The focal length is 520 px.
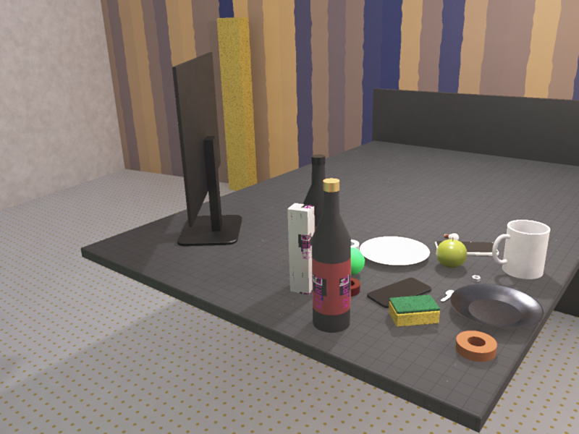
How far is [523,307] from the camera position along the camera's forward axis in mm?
1077

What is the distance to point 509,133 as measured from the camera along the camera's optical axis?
2222mm

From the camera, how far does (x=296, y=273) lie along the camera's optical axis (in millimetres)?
1164

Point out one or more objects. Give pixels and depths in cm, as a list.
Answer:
- plate (496, 306): 109.4 cm
- phone (398, 291): 115.8 cm
- mug (523, 249): 119.0 cm
- box (300, 247): 113.6 cm

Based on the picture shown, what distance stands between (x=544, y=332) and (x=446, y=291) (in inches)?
50.15

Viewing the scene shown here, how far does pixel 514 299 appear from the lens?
3.630ft

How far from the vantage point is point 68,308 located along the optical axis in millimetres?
2466

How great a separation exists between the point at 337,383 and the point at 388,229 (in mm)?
696

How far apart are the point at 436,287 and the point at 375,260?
0.552 feet

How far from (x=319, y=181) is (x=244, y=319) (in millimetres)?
336

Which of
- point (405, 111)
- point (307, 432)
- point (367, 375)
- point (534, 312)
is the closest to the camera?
point (367, 375)

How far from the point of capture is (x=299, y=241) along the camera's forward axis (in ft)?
3.716

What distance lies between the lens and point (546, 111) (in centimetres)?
210.5

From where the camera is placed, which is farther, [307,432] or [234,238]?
[307,432]

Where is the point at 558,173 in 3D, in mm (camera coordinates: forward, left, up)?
(2008, -1038, 169)

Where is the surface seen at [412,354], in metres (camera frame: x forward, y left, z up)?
(0.953, -0.225, -0.251)

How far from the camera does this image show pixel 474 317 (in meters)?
1.049

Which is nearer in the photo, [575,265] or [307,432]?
[575,265]
